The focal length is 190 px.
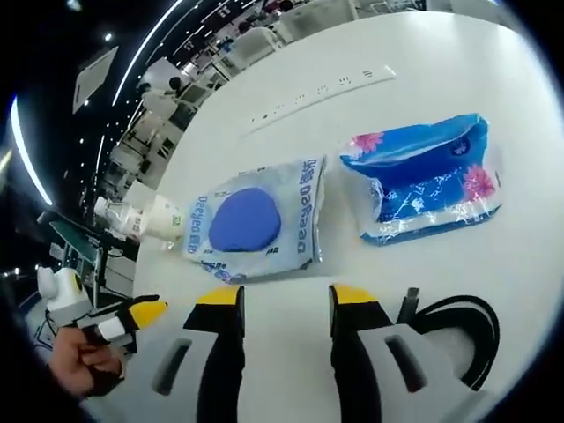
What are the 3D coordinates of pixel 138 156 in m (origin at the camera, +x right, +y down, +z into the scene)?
(-4.408, -1.553, 4.158)

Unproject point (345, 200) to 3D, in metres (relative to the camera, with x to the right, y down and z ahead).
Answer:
(0.055, -0.007, 0.164)

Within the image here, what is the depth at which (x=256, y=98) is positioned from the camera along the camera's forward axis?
0.390m

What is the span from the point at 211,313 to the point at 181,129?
12.266 ft

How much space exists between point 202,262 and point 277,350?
0.474 feet

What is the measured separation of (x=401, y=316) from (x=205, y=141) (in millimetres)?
523

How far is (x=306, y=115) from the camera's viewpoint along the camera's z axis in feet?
0.828

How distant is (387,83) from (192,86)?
278.5 cm

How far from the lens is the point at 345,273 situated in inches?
5.37

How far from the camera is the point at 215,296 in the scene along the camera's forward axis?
3.48 inches

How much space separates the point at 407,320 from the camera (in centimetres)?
8.0

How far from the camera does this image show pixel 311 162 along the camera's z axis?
0.168 m

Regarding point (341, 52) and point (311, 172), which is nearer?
point (311, 172)

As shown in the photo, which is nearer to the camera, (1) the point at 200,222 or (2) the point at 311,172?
(2) the point at 311,172

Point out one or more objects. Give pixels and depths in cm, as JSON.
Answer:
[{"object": "blue tissue pack", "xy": [427, 178], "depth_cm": 11.2}, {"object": "wipes", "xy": [251, 225], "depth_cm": 18.9}]

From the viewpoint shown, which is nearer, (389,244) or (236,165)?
(389,244)

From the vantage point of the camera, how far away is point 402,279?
109 millimetres

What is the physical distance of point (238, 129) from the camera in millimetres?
357
